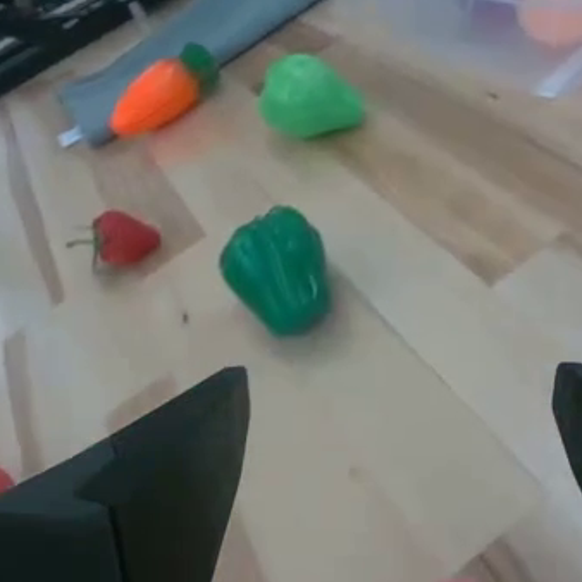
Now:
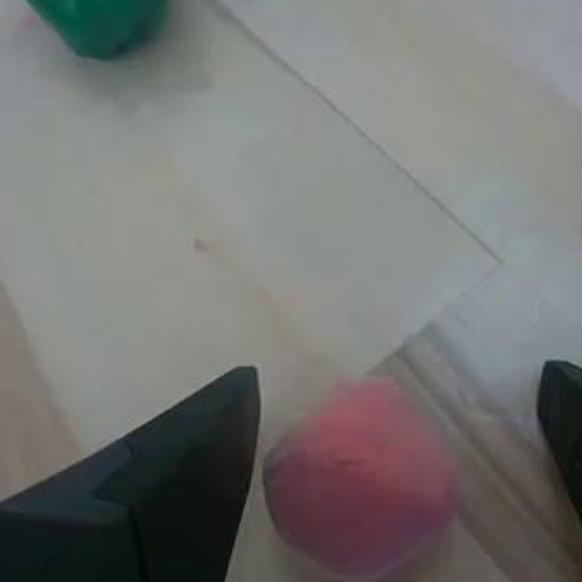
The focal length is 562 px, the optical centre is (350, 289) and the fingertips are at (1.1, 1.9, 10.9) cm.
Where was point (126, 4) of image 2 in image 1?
[308, 309]
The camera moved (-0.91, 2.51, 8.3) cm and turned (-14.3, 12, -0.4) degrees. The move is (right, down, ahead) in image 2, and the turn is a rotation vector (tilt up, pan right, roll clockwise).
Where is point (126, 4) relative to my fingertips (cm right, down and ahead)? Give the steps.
In image 1: (308, 309)
Lens distortion: small
With the camera's turn undone = (308, 309) rotated by (14.3, -12, 0.4) degrees = (183, 164)
Shift in y = 164 - 4 = 160 px
Pixels from centre = 164 - 289 = -125 px
Depth = (focal length · move down - pixels from centre · move ahead) / shift = (562 · 2.51 - (-125) · 8.3) / 160 = (1410.62 - (-1037.5)) / 160 = 2448.12 / 160 = 15.3 cm
Right of the camera = (x - centre x) · depth / focal length = (126 - 350) · 15.3 / 562 = -6.1 cm
Down from the camera = (y - centre y) · depth / focal length = (4 - 289) · 15.3 / 562 = -7.8 cm
Offset = (right, down, depth) - fingertips = (-6.1, -7.8, 15.3) - (1.1, 1.9, 10.9) = (-7.2, -9.7, 4.4) cm
If I closed now, would that point be between the fingertips? no
